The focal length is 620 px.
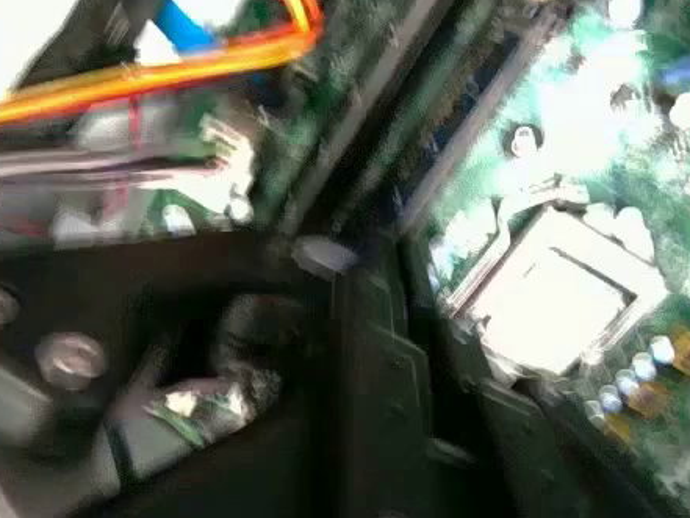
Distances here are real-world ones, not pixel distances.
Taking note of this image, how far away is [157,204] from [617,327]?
0.139 m

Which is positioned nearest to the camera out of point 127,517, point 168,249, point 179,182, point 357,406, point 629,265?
point 127,517

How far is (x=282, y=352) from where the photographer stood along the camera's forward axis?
113 mm

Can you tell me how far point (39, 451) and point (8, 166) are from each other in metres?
0.067

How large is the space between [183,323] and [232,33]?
0.293 ft

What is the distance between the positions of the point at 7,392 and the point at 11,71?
5.56 inches

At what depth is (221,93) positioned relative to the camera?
123 millimetres

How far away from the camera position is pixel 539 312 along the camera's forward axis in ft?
0.602

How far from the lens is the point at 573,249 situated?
0.577 feet

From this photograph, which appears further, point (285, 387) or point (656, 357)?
point (656, 357)

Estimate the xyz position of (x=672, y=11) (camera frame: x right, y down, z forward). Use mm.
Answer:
(78, -59, 152)

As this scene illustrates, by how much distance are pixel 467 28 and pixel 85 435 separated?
0.409 ft

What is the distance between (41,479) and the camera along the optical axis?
0.229 feet

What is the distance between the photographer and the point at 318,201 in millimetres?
164

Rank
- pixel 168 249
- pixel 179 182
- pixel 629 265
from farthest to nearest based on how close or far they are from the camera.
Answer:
pixel 629 265 → pixel 179 182 → pixel 168 249

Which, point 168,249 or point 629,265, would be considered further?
point 629,265

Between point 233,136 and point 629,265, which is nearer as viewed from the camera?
point 233,136

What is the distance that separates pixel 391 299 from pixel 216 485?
2.35 inches

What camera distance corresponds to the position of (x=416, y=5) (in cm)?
14.1

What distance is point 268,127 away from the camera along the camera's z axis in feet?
0.531

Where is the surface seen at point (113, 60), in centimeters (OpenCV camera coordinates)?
(-4.2, -3.6, 11.4)

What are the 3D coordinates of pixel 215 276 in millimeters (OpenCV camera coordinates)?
(-22, 3, 103)

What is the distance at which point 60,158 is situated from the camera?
0.119 metres
